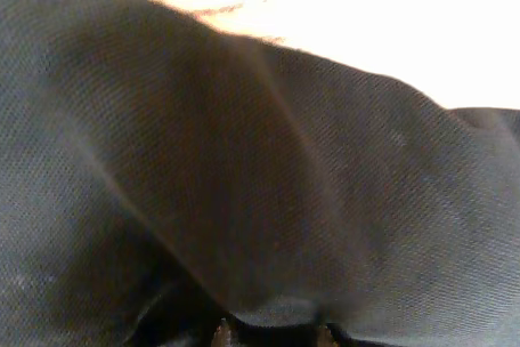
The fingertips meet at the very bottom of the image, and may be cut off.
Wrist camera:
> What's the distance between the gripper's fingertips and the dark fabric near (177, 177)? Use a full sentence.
The Euclidean distance from the gripper fingertips to the dark fabric near (177, 177) is 0.048 m.
